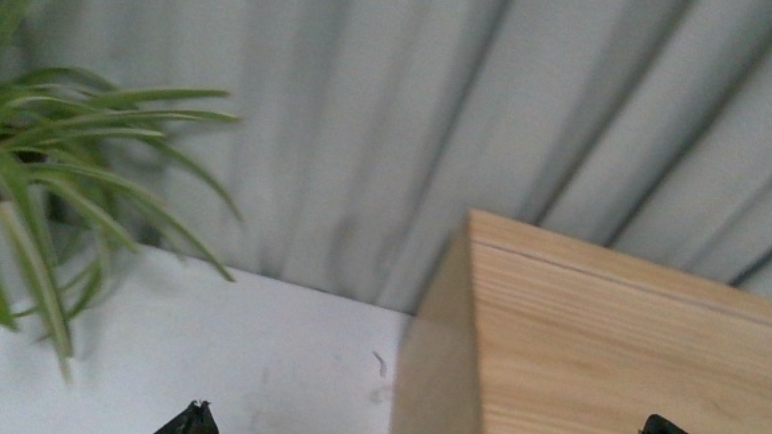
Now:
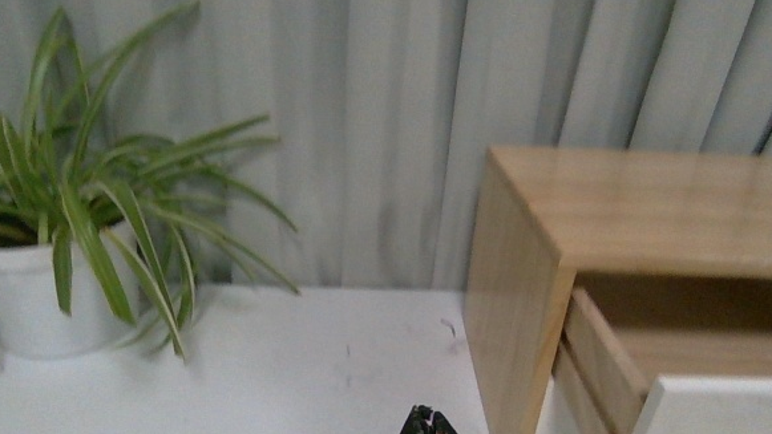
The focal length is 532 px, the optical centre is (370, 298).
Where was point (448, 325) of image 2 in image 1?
[379, 361]
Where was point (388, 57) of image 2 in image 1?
[385, 70]
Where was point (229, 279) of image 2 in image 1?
[157, 245]
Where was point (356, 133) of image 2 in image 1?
[329, 140]
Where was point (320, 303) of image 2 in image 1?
[252, 299]
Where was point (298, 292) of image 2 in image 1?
[231, 279]
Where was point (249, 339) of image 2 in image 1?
[160, 336]
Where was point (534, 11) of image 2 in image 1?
[569, 73]
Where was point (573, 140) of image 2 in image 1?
[565, 218]
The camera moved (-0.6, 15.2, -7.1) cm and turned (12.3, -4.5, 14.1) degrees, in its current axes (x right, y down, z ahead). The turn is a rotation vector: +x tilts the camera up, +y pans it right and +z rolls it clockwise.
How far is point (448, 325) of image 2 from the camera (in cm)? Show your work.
In image 1: (379, 361)
Lens distortion: small
Corrected for the turn = (379, 361) rotated by (-12.3, 4.5, -14.1) degrees = (453, 472)
Shift in y = 472 - 325 = 147 px
Pixels from centre = 472 - 298 = 174 px
Depth = (focal length × move down - pixels from centre × move ahead) / shift = (532 × 15.2 - 174 × (-7.1)) / 147 = (8086.4 - (-1235.4)) / 147 = 9321.8 / 147 = 63.4 cm
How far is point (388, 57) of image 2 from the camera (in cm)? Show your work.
In image 1: (385, 70)
Lens distortion: small
Corrected for the turn = (385, 70) rotated by (-12.3, 4.5, -14.1) degrees = (385, 192)
Shift in y = 192 - 57 = 135 px
Pixels from centre = 192 - 298 = -106 px
Depth = (focal length × move down - pixels from centre × move ahead) / shift = (532 × 15.2 - (-106) × (-7.1)) / 135 = (8086.4 - 752.6) / 135 = 7333.8 / 135 = 54.3 cm
